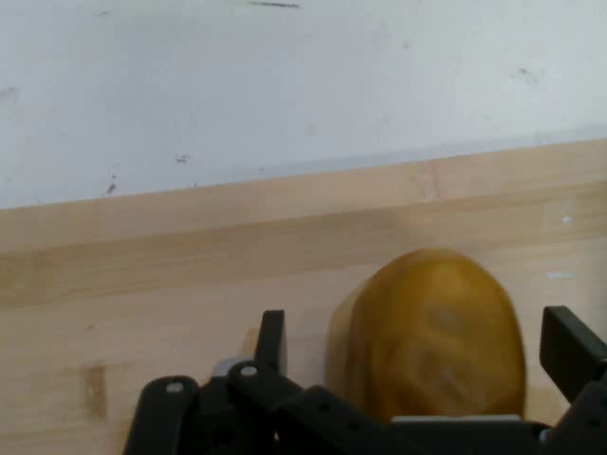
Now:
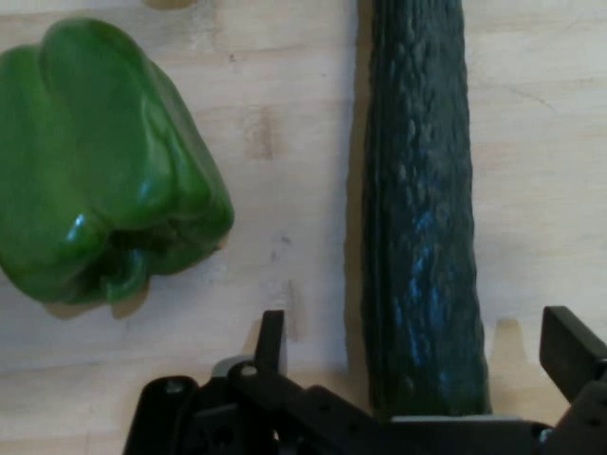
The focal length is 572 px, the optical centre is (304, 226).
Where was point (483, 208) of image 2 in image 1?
out of view
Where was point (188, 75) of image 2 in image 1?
out of view
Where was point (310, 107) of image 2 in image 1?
out of view
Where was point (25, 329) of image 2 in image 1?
out of view
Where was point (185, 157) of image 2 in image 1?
out of view
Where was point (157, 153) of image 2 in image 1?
out of view
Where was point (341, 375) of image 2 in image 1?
out of view
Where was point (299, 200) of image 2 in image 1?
out of view
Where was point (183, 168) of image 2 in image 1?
out of view
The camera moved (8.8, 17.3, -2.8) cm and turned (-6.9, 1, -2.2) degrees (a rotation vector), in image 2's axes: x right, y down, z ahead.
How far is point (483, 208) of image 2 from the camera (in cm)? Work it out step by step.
Match in image 1: out of view, so can't triangulate
Depth by eye ~ 22.5 cm
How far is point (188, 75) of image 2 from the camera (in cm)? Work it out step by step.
Match in image 1: out of view, so can't triangulate
Depth by eye ~ 23.5 cm
